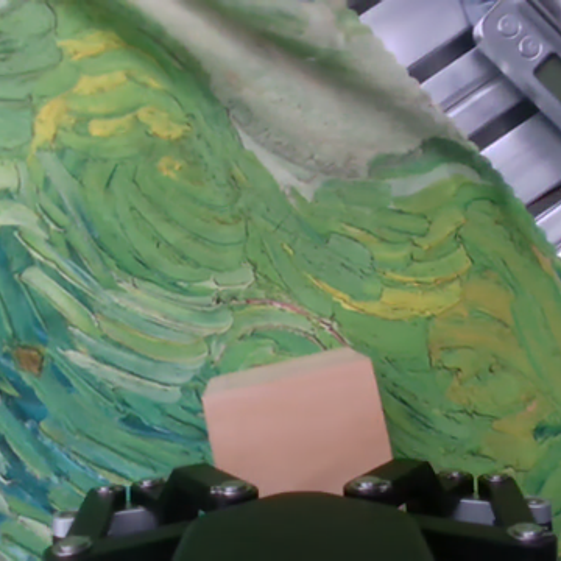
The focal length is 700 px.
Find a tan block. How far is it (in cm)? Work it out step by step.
Pixel: (293, 412)
Edge pixels: (212, 450), (382, 411)
Span in pixels = √((382 - 212)² + (450 - 411)²) = 174 px
Actual span ≈ 6.0 cm
Distance = focal length × actual span / span in pixels = 700 × 6.0 / 174 = 24.1 cm
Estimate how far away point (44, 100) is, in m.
0.295
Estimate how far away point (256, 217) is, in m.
0.301
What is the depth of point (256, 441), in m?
0.240
